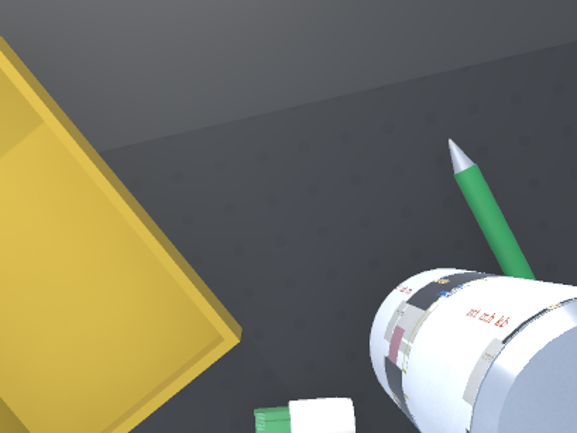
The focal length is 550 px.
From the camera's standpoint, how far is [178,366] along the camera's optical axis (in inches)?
9.29

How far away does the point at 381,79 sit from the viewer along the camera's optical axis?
0.826ft

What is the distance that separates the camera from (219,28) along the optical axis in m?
0.25

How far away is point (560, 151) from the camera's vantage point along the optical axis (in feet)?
0.83

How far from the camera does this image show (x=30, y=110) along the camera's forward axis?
0.24 m

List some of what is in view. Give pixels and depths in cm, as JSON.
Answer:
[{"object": "can", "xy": [556, 411], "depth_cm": 12.4}, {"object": "tray", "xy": [6, 258], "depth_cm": 23.4}, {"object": "plug", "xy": [308, 421], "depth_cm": 22.7}]

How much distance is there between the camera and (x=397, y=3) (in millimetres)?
253

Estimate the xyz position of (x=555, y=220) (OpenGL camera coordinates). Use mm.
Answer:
(116, -2, -252)

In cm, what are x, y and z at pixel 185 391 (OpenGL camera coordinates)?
(-4.6, -7.8, -23.9)

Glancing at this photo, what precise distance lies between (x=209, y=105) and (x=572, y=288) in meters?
0.16

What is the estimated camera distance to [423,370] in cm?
16.5

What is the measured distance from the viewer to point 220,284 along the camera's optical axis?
0.24 metres

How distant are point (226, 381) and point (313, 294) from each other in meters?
0.06
